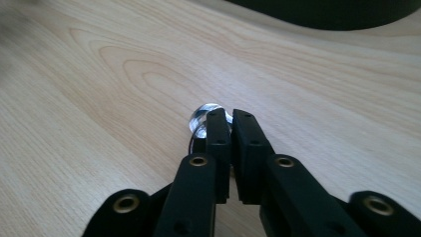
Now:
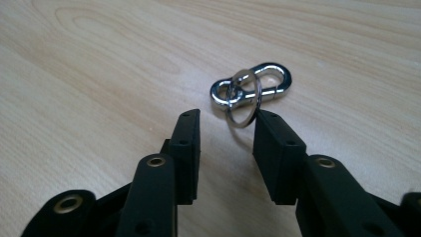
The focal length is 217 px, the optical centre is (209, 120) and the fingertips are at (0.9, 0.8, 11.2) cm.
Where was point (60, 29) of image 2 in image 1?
[129, 86]
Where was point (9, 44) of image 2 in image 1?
[78, 101]
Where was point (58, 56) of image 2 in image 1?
[128, 121]
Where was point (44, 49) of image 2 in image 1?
[113, 110]
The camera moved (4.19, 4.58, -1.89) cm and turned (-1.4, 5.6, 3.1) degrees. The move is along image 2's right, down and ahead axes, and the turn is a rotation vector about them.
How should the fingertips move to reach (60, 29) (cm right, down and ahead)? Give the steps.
Match in image 1: (129, 86)
Lens distortion: small
Corrected for the turn = (129, 86) rotated by (1.4, -5.6, -3.1) degrees = (102, 84)
Parallax in y = 84 - 29 = 55 px
Pixels from centre = 84 - 120 = -36 px
Depth = (focal length · move down - pixels from centre · move ahead) / parallax = (217 · 4.58 - (-36) · (-1.89)) / 55 = (993.86 - 68.04) / 55 = 925.82 / 55 = 16.8 cm
Right of the camera ≈ -11.7 cm
Down from the camera ≈ -7.1 cm
Offset = (right, down, depth) - fingertips = (-11.7, -7.1, 16.8) - (0.9, 0.8, 11.2) = (-12.6, -7.9, 5.6) cm
Between the fingers? no
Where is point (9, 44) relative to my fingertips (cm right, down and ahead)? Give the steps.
Match in image 1: (78, 101)
Lens distortion: small
Corrected for the turn = (78, 101) rotated by (1.4, -5.6, -3.1) degrees = (46, 102)
Parallax in y = 102 - 44 = 58 px
Pixels from centre = 102 - 120 = -18 px
Depth = (focal length · move down - pixels from centre · move ahead) / parallax = (217 · 4.58 - (-18) · (-1.89)) / 58 = (993.86 - 34.02) / 58 = 959.84 / 58 = 16.5 cm
Right of the camera = (x - centre x) · depth / focal length = (9 - 209) · 16.5 / 217 = -15.2 cm
Down from the camera = (y - centre y) · depth / focal length = (44 - 120) · 16.5 / 217 = -5.8 cm
Offset = (right, down, depth) - fingertips = (-15.2, -5.8, 16.5) - (0.9, 0.8, 11.2) = (-16.1, -6.6, 5.3) cm
Between the fingers? no
